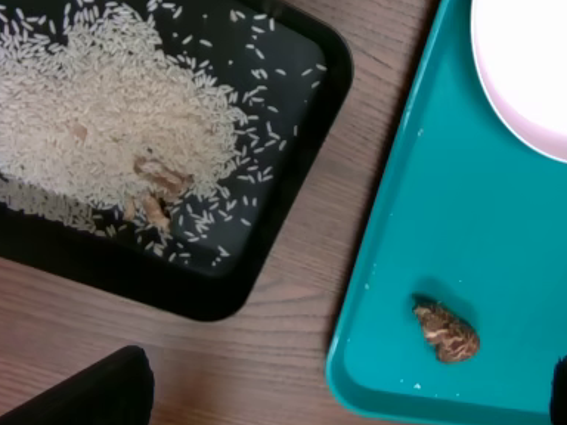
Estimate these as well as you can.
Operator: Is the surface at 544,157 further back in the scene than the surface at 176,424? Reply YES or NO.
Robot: NO
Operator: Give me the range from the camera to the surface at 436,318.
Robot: 31.9 cm
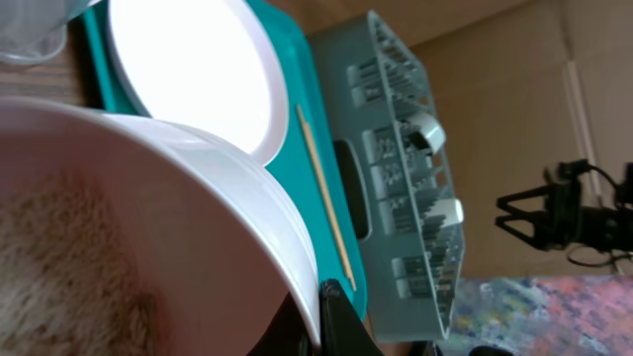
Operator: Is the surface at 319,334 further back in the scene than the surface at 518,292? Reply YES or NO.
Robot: NO
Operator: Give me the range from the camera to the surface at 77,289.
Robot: 10.8 cm
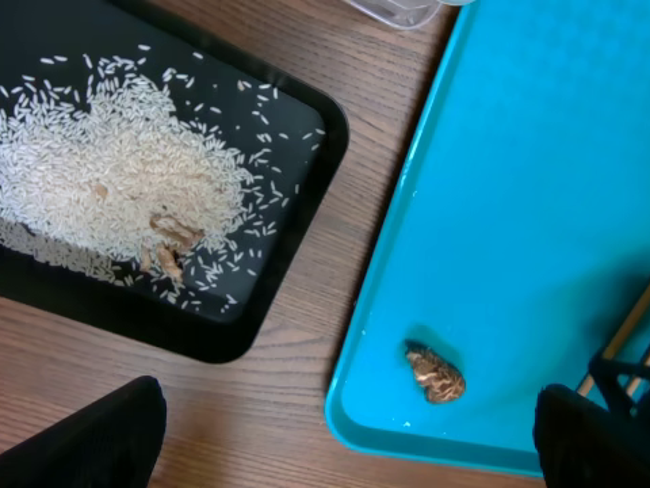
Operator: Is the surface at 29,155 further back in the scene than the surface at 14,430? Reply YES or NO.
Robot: NO
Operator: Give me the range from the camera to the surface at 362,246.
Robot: 31.8 cm
